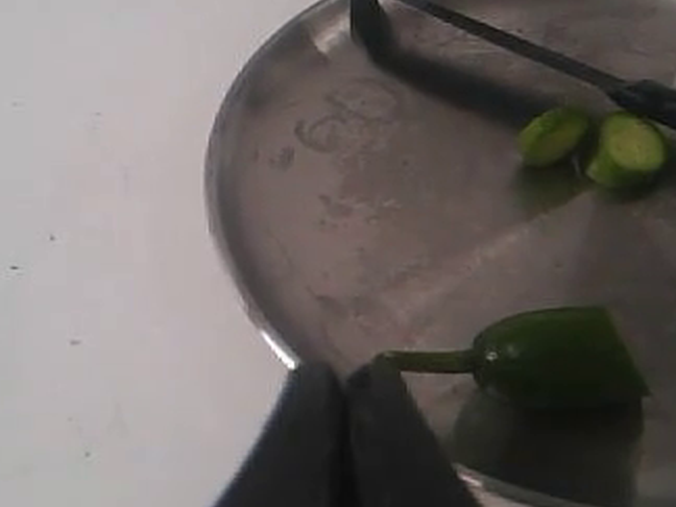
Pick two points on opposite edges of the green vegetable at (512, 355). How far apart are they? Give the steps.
Real size ~ 2.2 cm
Endpoints: (510, 318), (516, 403)
Size in pixels = sqrt((516 - 510)**2 + (403 - 318)**2) = 85 px
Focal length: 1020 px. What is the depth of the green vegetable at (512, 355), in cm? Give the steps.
Distance from the camera = focal length * real size / size in pixels = 1020 * 2.2 / 85 = 26.4 cm
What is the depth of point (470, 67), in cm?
38.3
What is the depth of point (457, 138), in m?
0.352
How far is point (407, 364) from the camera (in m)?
0.270
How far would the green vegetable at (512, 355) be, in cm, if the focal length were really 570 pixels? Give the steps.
Distance from the camera = focal length * real size / size in pixels = 570 * 2.2 / 85 = 14.8 cm
